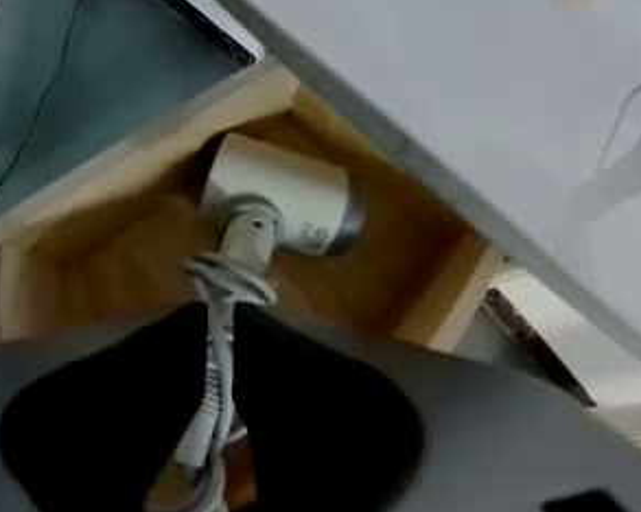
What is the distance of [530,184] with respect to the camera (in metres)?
0.08

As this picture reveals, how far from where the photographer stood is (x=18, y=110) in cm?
73.1

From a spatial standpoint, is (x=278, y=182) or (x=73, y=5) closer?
(x=278, y=182)

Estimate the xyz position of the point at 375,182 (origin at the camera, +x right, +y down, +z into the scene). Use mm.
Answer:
(52, -66, 311)

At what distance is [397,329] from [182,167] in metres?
0.21

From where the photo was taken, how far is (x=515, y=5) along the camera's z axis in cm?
12.4

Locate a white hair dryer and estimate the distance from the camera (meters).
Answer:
(285, 200), 0.225 meters

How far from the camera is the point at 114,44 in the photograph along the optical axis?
89.9cm

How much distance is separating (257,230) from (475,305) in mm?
156

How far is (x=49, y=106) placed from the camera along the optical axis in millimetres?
777

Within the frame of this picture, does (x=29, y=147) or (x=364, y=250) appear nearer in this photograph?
(x=364, y=250)

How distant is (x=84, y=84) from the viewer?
2.735 feet

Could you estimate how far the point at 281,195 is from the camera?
0.730ft

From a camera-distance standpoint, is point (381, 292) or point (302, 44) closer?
point (302, 44)

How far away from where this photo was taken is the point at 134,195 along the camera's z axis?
0.713 feet

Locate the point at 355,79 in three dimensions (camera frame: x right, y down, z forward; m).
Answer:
(0.010, -0.041, 0.074)

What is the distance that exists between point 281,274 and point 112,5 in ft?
4.77

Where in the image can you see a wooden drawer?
[103, 252]

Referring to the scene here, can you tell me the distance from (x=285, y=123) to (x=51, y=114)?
1.01 meters
